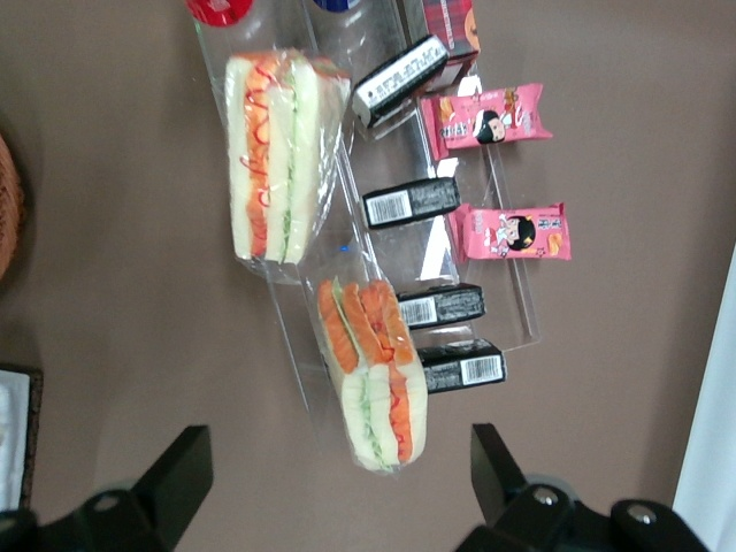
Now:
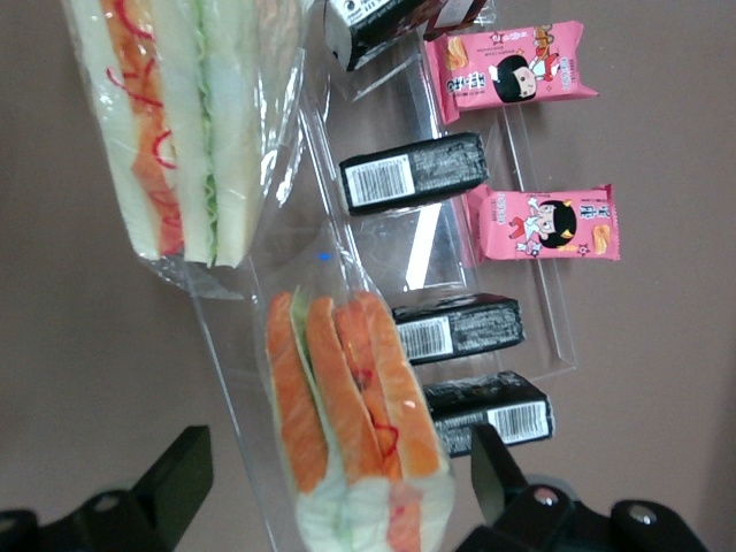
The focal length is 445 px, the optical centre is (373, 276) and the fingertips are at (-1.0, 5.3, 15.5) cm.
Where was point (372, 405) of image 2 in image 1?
[382, 339]
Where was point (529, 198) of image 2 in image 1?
[500, 214]
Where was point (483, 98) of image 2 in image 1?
[466, 141]
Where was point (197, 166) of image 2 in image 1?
[281, 205]
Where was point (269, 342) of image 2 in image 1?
[321, 308]
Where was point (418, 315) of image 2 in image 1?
[413, 296]
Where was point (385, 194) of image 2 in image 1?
[392, 216]
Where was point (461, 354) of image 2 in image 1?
[443, 323]
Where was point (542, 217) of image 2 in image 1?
[509, 228]
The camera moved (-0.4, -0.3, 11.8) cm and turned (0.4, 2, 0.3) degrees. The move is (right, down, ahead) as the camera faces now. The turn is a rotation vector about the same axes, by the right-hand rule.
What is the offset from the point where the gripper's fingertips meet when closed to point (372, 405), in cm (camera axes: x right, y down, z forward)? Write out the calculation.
Same point in image 1: (382, 339)
Lens distortion: small
Corrected for the turn = (382, 339) rotated by (-0.4, -2, -0.3) degrees = (367, 342)
Disparity in y = 342 - 405 = -63 px
Pixels from centre = 342 - 276 = 66 px
Depth = (focal length * move down - pixels from centre * move ahead) / disparity = (445 * (-0.3) - 66 * 11.8) / (-63) = (-133.5 - 778.8) / (-63) = -912.3 / (-63) = 14.5 cm
Right of the camera = (x - centre x) * depth / focal length = (372 - 373) * 14.5 / 445 = 0.0 cm
Down from the camera = (y - centre y) * depth / focal length = (405 - 276) * 14.5 / 445 = 4.2 cm
From the fingertips = (right, down, depth) - fingertips = (0.0, 4.2, 14.5) - (-1.0, 5.3, 15.5) = (1.0, -1.1, -1.0) cm
Between the fingers? maybe
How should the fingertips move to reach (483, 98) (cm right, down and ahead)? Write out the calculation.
Same point in image 1: (466, 141)
Lens distortion: small
Corrected for the turn = (466, 141) rotated by (-0.4, -2, -0.3) degrees = (449, 145)
Disparity in y = 145 - 98 = 47 px
Pixels from centre = 145 - 276 = -131 px
Depth = (focal length * move down - pixels from centre * move ahead) / disparity = (445 * (-0.3) - (-131) * 11.8) / 47 = (-133.5 - (-1545.8)) / 47 = 1412.3 / 47 = 30.0 cm
Right of the camera: about 7.5 cm
Down from the camera: about -12.1 cm
From the fingertips = (right, down, depth) - fingertips = (7.5, -12.1, 30.0) - (-1.0, 5.3, 15.5) = (8.5, -17.4, 14.5) cm
Between the fingers? no
